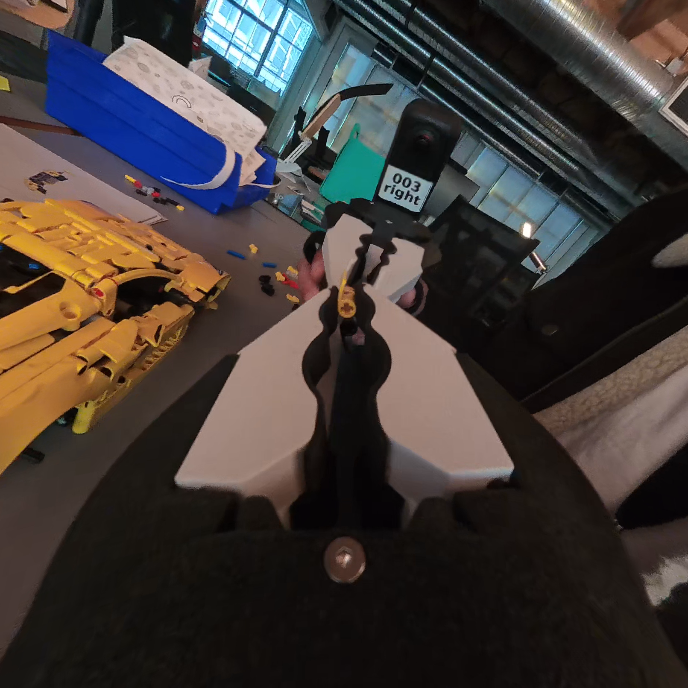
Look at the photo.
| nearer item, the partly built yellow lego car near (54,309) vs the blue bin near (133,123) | the partly built yellow lego car |
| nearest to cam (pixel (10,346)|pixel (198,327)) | pixel (10,346) |
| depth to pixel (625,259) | 31.0 cm |
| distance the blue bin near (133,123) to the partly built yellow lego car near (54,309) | 46.4 cm |
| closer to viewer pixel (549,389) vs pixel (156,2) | pixel (549,389) |
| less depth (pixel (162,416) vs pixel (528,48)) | pixel (162,416) |
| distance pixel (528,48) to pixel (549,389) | 550.1 cm |
